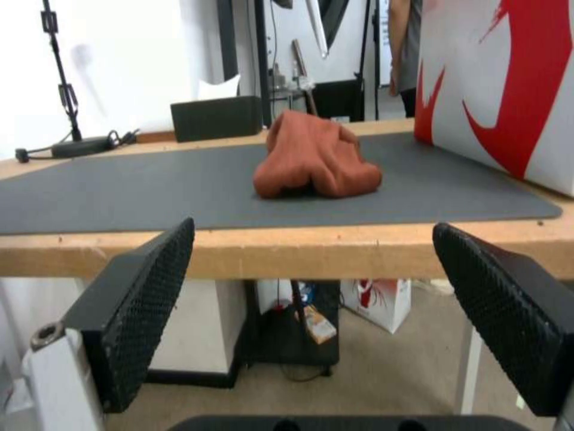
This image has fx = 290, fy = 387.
[request] At what distance from the camera does the towel @ x=313, y=158 appear?
[reply] 11.3 in
[request] Please tell me whether point x=143, y=106 or point x=486, y=32 is farther from the camera.
[reply] point x=143, y=106
[request] How much farther from the viewer is point x=355, y=353 than point x=509, y=121?
[reply] 38.6 in
[request] Is point x=373, y=166 farther from the camera than point x=142, y=21, or is it the other way around?
[reply] point x=142, y=21
[request] How much distance separates the camera from point x=360, y=380?
[reply] 45.3 in
[request] How much is the distance from the towel @ x=313, y=158 to point x=355, y=353?
[reply] 44.3 in
